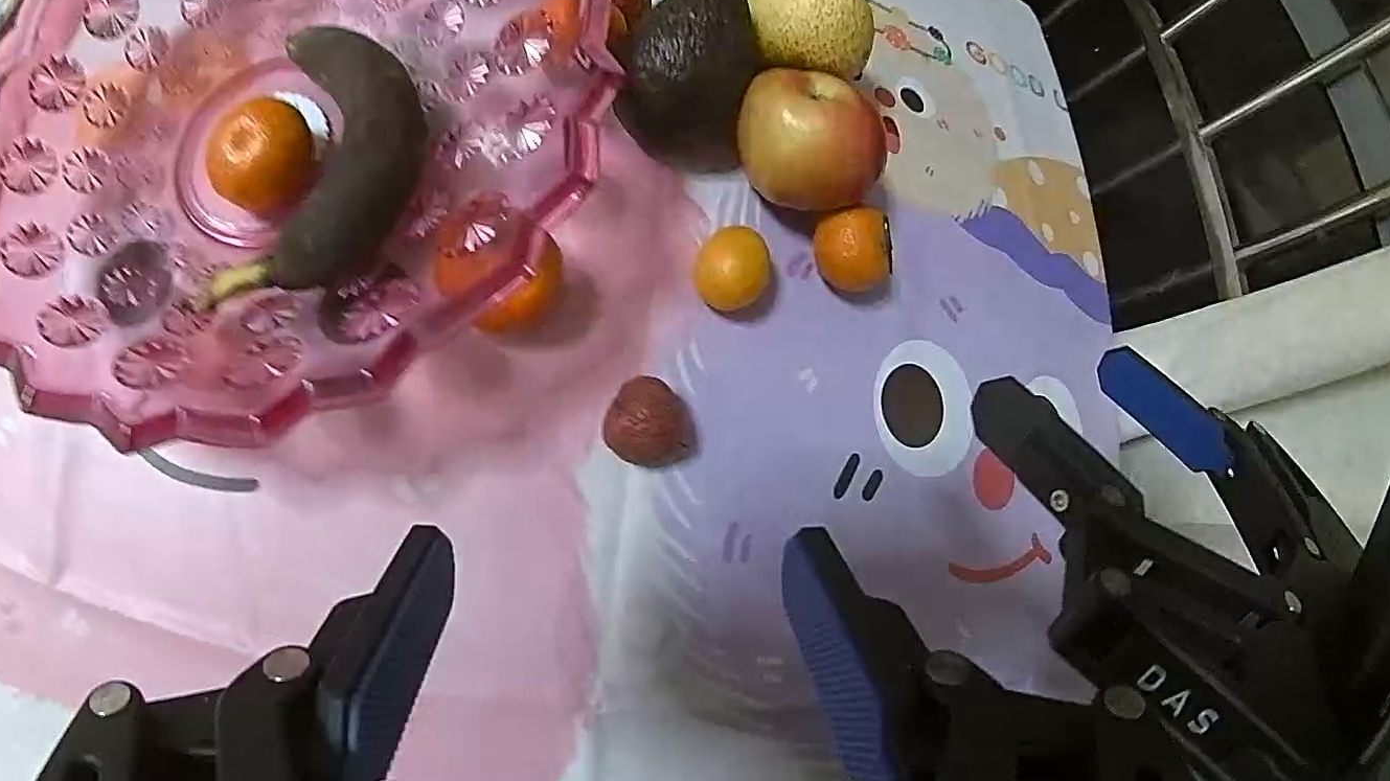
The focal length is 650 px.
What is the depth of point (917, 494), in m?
0.279
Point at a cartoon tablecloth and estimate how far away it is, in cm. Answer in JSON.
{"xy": [509, 611], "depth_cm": 23.2}
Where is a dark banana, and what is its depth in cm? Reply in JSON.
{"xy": [358, 161], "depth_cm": 21.1}
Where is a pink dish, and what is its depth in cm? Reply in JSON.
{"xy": [91, 255], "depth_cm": 19.3}
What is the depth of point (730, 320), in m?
0.274
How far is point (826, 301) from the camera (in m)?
0.287
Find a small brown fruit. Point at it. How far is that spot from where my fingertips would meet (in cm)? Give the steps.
Where the fingertips would meet: pixel (609, 546), depth ≈ 13.1 cm
Small brown fruit: pixel (647, 422), depth ≈ 23.5 cm
Forward = object depth - fingertip depth = 23.5 - 13.1 = 10.4 cm
Right of the fingertips ≈ 1.4 cm
Down from the fingertips ≈ -1.8 cm
Distance = √(forward² + right² + down²) = √(10.4² + 1.4² + (-1.8)²) = 10.6 cm
